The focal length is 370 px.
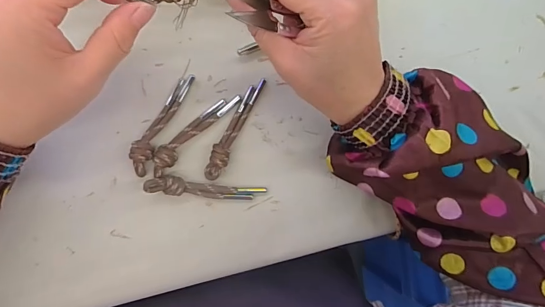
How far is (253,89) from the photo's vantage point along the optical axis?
30.1 cm

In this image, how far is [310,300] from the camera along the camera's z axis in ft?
0.971

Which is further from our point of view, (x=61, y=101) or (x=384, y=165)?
(x=384, y=165)

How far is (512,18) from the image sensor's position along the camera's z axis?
346mm

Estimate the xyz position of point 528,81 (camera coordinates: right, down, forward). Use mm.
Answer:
(240, -67, 344)

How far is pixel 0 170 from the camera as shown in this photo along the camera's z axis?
0.634 ft

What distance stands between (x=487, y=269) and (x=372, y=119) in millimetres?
150

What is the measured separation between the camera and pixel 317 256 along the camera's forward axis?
0.338 m

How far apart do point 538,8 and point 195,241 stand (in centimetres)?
38.1

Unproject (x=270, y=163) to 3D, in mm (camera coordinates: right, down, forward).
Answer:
(-2, 9, 306)

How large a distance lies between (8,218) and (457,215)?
0.325m

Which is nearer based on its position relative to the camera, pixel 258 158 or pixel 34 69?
pixel 34 69

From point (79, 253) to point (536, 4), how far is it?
45.9 cm

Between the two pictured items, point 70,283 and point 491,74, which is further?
point 491,74

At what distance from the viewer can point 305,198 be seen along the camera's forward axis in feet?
1.010

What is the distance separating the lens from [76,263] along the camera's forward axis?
0.913 ft

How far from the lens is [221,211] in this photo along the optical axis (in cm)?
29.7

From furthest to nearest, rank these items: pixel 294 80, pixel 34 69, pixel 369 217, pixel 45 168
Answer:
pixel 369 217 → pixel 45 168 → pixel 294 80 → pixel 34 69

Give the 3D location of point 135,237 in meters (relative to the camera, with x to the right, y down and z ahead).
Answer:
(-0.107, 0.065, 0.286)

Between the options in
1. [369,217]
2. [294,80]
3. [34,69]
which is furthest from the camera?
[369,217]

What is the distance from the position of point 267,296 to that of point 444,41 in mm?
275

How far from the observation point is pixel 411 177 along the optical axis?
25.7cm

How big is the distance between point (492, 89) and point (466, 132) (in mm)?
135
